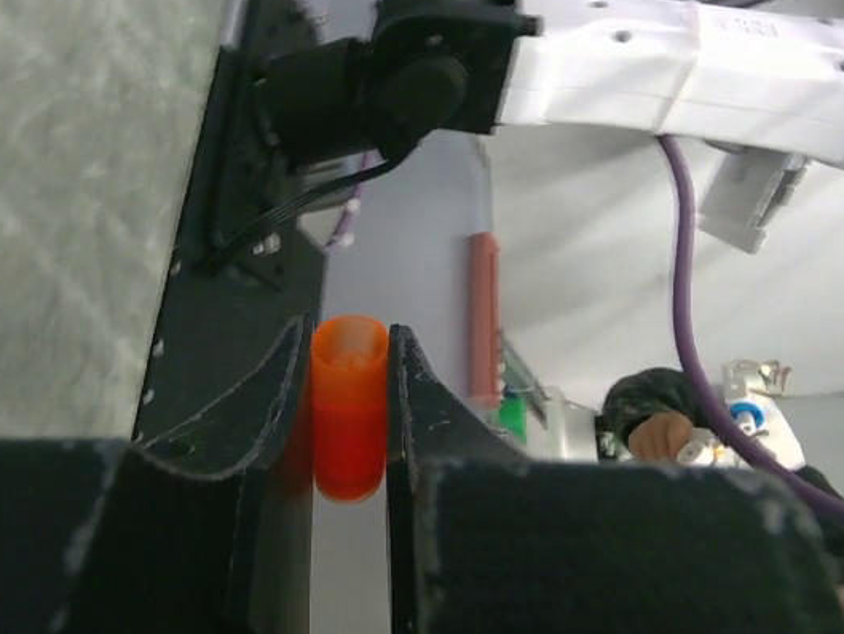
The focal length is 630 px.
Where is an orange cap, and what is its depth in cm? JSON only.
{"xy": [348, 344], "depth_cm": 12.6}
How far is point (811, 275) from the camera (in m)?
1.15
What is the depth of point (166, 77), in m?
0.29
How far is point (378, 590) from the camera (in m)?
0.41
